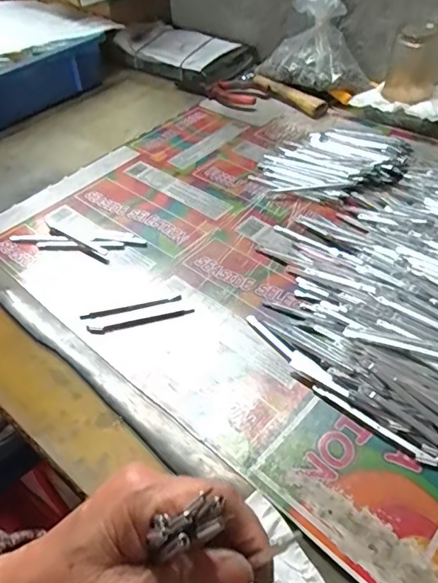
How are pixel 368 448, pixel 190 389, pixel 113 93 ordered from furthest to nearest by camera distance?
pixel 113 93, pixel 190 389, pixel 368 448

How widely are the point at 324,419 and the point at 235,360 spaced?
80 millimetres

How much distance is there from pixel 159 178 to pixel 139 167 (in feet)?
0.114

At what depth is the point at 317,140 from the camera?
1.845ft

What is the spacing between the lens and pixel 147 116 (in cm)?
67.4

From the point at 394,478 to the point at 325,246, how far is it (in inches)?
8.47

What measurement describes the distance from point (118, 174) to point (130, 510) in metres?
0.446

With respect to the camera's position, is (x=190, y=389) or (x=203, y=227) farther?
(x=203, y=227)

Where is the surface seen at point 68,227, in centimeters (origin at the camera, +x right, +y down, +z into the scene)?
(-16.1, -6.8, 50.5)

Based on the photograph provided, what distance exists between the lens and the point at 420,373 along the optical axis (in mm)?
341

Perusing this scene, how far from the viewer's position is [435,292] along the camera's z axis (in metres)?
0.366

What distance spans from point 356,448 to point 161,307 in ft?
0.641

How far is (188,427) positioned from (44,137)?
49.8 cm

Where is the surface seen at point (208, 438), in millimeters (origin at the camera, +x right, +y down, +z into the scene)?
(-7, 101, 330)

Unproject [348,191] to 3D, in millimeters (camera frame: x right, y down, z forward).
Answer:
(137, -106, 515)

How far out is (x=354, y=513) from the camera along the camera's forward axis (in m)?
0.298

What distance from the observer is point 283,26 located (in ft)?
2.365

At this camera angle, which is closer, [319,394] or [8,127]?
[319,394]

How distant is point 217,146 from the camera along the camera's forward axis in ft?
1.984

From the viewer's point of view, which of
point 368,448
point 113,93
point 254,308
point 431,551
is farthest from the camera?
point 113,93

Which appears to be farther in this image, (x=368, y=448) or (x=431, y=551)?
(x=368, y=448)

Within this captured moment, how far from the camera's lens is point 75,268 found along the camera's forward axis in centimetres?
45.7

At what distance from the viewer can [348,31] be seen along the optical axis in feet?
2.147
